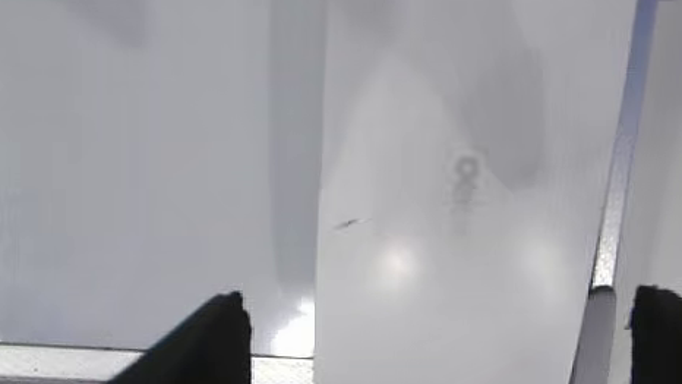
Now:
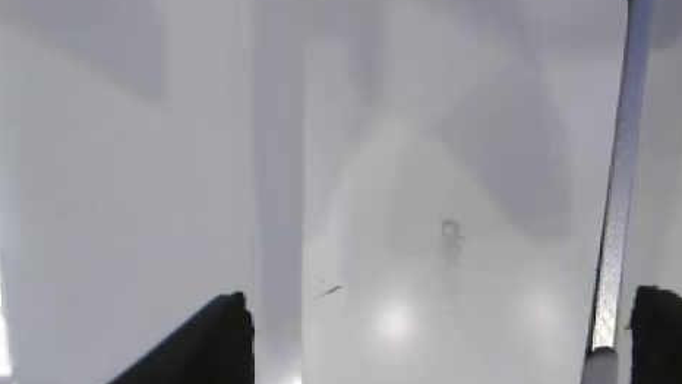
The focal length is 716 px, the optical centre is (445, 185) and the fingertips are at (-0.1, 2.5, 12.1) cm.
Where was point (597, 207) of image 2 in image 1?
[604, 153]
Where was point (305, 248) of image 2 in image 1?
[322, 181]
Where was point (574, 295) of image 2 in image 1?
[578, 237]
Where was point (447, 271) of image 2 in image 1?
[455, 212]
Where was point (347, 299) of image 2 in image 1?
[360, 235]
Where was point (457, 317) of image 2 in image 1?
[464, 256]
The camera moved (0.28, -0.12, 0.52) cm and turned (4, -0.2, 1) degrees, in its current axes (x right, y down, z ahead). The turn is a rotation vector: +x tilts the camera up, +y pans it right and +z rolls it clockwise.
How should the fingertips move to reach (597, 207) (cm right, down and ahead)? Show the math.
In image 1: (604, 153)
Lens distortion: small
With the camera's turn undone = (604, 153) rotated by (-4, 0.2, -1) degrees = (606, 200)
Disparity in x = 606 − 597 = 9 px, too small to triangulate
Estimated depth ≈ 14.2 cm
Right of the camera = (x − centre x) × depth / focal length = (597 − 445) × 14.2 / 716 = 3.0 cm
Down from the camera = (y − centre y) × depth / focal length = (207 − 185) × 14.2 / 716 = 0.4 cm
Offset = (right, down, depth) − fingertips = (3.0, 0.4, 14.2) − (-0.1, 2.5, 12.1) = (3.1, -2.1, 2.1) cm
Would the fingertips close on that exact spot? no
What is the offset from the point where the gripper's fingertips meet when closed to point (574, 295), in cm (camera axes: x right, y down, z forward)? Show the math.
In image 1: (578, 237)
Lens distortion: small
With the camera's turn undone = (578, 237) rotated by (-4, 0.2, -1) degrees = (583, 285)
Disparity in y = 285 − 295 = -10 px
Pixels from centre = 285 − 185 = 100 px
Depth = (focal length × move down − pixels from centre × move ahead) / disparity = (716 × (-0.12) − 100 × 0.52) / (-10) = (-85.92 − 52) / (-10) = -137.92 / (-10) = 13.8 cm
Right of the camera = (x − centre x) × depth / focal length = (574 − 445) × 13.8 / 716 = 2.5 cm
Down from the camera = (y − centre y) × depth / focal length = (295 − 185) × 13.8 / 716 = 2.1 cm
Offset = (right, down, depth) − fingertips = (2.5, 2.1, 13.8) − (-0.1, 2.5, 12.1) = (2.6, -0.4, 1.7) cm
Would the fingertips close on that exact spot? no
